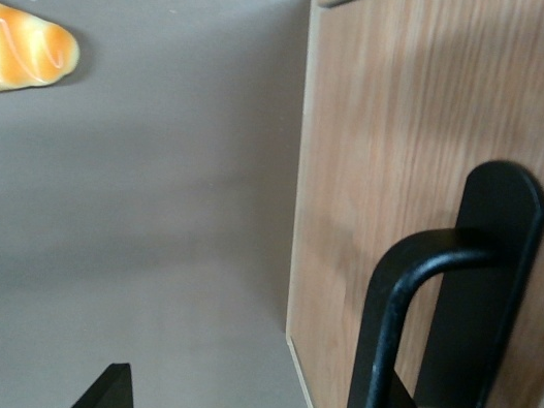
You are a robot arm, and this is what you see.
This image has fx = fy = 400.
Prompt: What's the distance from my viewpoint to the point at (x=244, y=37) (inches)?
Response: Approximately 13 inches.

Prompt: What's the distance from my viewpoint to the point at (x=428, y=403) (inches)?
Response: Approximately 6 inches.

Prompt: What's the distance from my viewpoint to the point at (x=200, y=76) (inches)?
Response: Approximately 13 inches.

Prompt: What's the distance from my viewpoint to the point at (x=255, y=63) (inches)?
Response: Approximately 13 inches.

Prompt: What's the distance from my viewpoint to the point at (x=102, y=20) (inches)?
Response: Approximately 12 inches.

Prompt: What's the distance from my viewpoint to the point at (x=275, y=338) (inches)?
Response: Approximately 17 inches.

